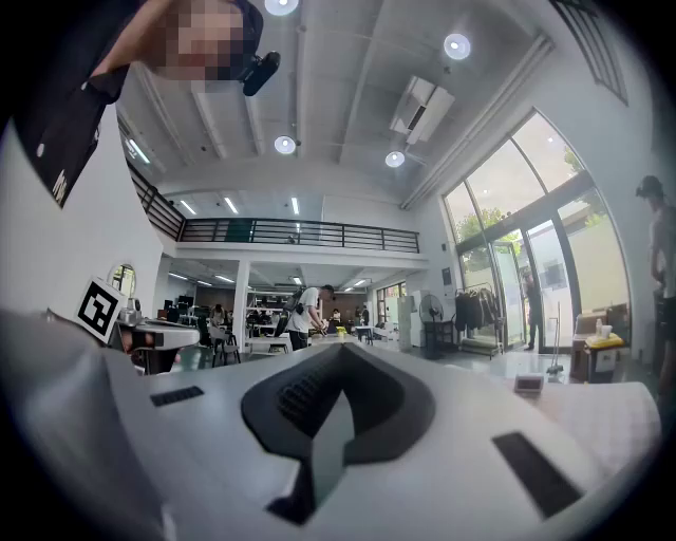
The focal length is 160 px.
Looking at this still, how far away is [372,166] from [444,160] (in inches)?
101.71

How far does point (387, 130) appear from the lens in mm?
3835

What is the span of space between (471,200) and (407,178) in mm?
2835

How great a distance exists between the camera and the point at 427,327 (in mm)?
4142

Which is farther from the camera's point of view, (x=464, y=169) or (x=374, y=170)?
(x=374, y=170)

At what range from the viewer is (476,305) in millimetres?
2783

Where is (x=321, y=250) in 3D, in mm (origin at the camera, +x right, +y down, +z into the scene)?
(-550, -420, 4286)

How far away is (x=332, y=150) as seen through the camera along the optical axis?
486.6 cm

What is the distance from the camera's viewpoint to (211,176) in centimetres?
445.0

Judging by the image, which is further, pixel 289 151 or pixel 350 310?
pixel 350 310

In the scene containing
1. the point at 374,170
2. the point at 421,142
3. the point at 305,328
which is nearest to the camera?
the point at 305,328

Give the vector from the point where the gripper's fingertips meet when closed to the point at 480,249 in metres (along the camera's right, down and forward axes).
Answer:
(3.447, -0.462, 3.108)

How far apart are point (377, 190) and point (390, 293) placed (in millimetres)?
4870

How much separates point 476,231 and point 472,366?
123.69 inches

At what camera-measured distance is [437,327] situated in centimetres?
380.9

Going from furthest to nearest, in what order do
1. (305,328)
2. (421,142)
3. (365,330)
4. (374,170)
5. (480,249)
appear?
(365,330), (374,170), (421,142), (480,249), (305,328)

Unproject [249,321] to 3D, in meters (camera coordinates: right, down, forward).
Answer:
(-2.401, 1.448, 3.688)

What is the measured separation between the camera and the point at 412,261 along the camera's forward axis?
15.662 feet

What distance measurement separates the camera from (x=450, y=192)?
415.0 centimetres

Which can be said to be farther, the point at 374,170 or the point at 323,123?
the point at 374,170

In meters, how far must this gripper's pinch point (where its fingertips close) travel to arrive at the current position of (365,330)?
7.21

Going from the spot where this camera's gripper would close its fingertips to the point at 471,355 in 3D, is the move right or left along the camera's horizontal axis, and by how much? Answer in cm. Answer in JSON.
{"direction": "right", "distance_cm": 294.5}

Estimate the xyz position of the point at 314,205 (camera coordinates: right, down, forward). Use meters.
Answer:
(-1.210, -2.669, 6.658)

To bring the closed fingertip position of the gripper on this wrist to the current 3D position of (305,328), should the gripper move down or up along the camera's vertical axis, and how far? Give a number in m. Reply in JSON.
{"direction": "down", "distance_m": 0.873}

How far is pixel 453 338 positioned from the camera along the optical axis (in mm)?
3504

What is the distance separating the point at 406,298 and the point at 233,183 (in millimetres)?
7312

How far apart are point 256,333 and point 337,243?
3.77 m
